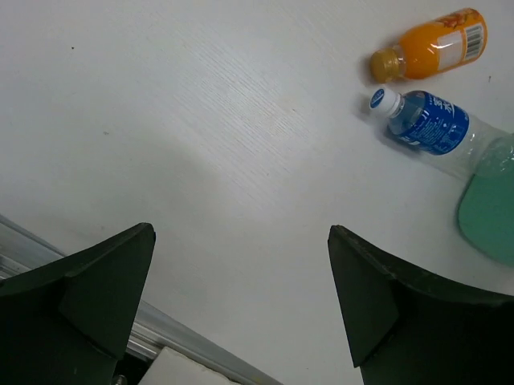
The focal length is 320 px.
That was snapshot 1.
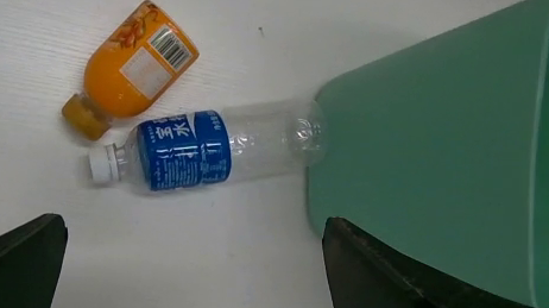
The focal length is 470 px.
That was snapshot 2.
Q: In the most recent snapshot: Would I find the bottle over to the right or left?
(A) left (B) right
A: A
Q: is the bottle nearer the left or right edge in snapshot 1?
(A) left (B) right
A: B
